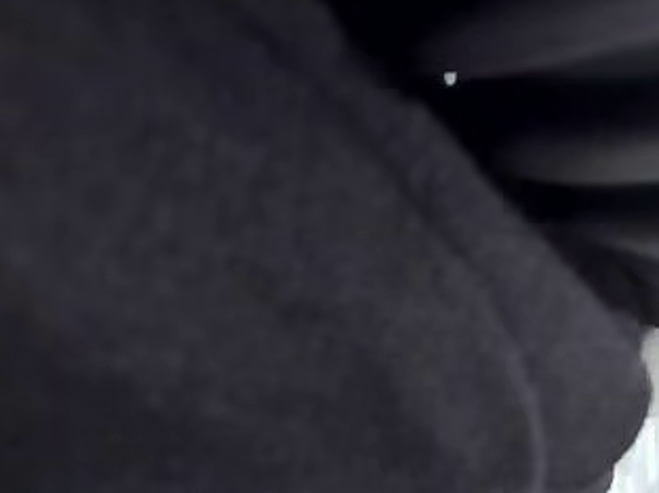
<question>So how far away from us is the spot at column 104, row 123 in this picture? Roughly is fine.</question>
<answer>About 7 centimetres.</answer>
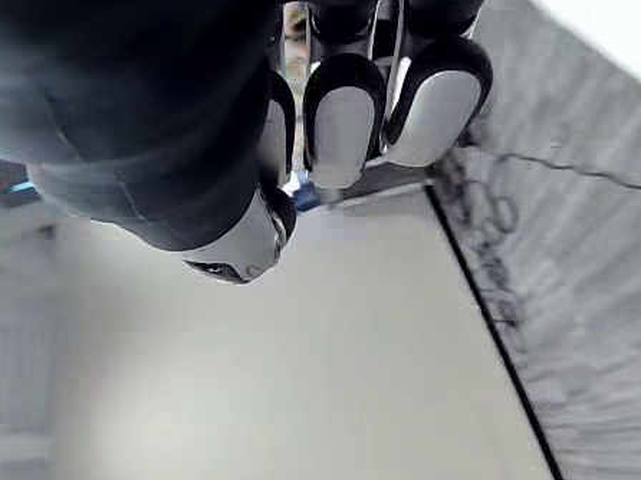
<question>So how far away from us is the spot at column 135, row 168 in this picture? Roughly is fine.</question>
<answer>About 7 centimetres.</answer>
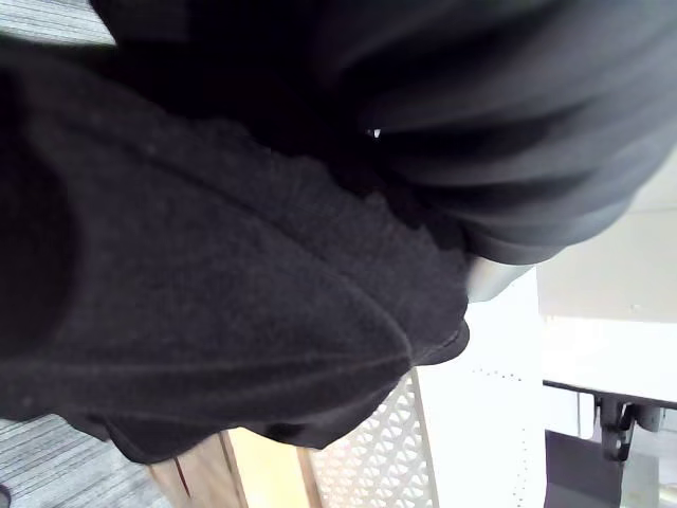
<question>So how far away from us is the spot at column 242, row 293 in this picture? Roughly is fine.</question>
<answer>About 6 centimetres.</answer>
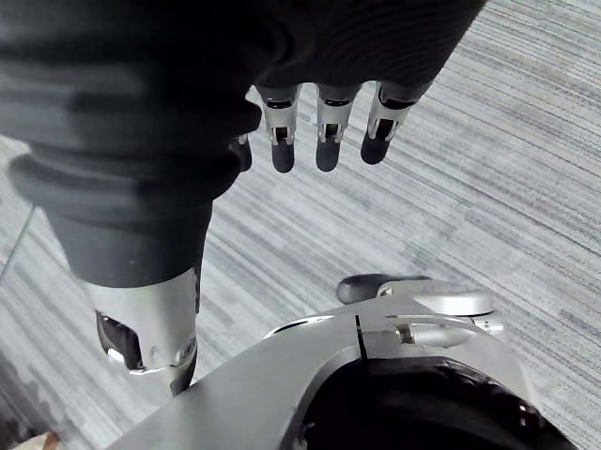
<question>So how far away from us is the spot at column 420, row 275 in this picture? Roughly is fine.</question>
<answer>About 55 centimetres.</answer>
